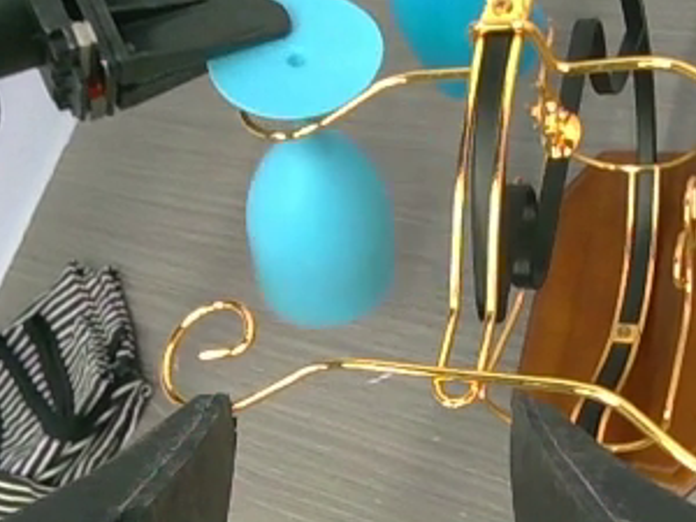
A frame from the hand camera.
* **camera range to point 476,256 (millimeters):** 325
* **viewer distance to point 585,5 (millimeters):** 672
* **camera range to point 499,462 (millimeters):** 570
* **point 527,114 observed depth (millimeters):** 391
